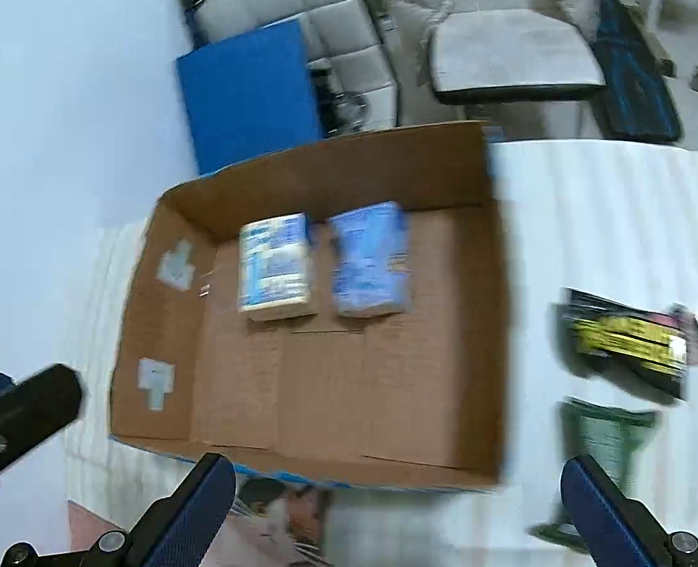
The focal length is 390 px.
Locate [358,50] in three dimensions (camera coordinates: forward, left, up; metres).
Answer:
(0.801, -0.005, 0.547)

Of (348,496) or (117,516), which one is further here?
(117,516)

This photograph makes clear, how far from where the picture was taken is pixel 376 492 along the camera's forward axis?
0.973ft

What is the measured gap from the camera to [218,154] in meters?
0.805

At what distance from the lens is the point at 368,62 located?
2.706 ft

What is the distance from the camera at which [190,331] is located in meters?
0.403

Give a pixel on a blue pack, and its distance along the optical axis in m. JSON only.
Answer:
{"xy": [370, 269], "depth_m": 0.323}

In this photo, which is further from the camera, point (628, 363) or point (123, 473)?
point (123, 473)

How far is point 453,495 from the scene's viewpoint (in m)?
0.274

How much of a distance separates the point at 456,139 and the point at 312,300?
0.624 feet

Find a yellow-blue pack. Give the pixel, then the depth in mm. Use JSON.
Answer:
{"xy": [274, 270], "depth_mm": 349}

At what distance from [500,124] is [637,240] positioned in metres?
1.082

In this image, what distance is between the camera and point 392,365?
0.325m

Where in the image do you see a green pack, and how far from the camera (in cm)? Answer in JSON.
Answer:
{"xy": [607, 432], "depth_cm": 23.2}

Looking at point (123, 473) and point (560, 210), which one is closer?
point (560, 210)

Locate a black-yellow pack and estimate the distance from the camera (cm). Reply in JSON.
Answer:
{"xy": [623, 336], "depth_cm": 24.7}

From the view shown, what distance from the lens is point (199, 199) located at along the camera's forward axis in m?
0.384

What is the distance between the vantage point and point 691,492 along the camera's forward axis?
0.195m

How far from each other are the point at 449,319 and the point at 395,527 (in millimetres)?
184

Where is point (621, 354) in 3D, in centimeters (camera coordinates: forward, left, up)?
(24.4, -20.8, -4.8)

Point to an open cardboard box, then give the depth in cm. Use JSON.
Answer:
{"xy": [489, 320], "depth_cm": 30.4}

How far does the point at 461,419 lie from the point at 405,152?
0.717 feet
